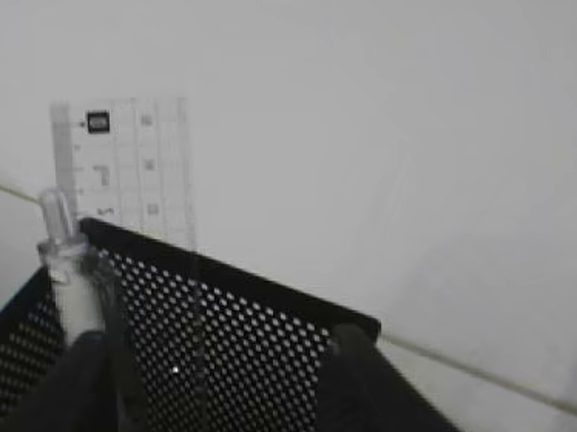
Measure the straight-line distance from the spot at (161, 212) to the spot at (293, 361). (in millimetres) 44
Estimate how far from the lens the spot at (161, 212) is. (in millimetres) 163
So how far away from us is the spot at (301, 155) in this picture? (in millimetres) 377
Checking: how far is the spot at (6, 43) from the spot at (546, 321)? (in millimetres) 323
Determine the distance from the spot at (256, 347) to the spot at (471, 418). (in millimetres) 131
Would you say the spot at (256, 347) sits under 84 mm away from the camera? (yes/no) No.
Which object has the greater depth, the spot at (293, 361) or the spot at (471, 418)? spot at (471, 418)
